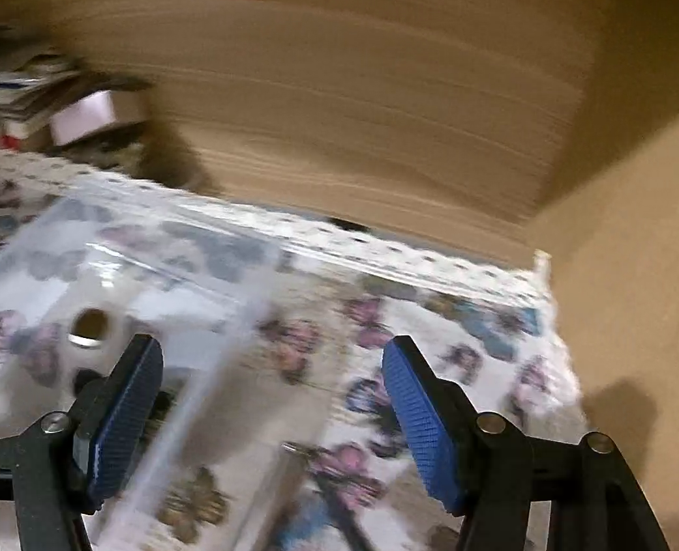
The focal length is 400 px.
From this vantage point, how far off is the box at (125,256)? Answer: 30.2 cm
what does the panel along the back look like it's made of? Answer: wood, or something with a wood-grain finish
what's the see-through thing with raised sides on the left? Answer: it's a clear container, like a box or tray.
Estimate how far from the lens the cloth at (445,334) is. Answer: 32.9 cm
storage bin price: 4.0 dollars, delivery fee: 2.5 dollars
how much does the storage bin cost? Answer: the storage bin costs 4.0 dollars.
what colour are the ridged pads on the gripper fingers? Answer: blue
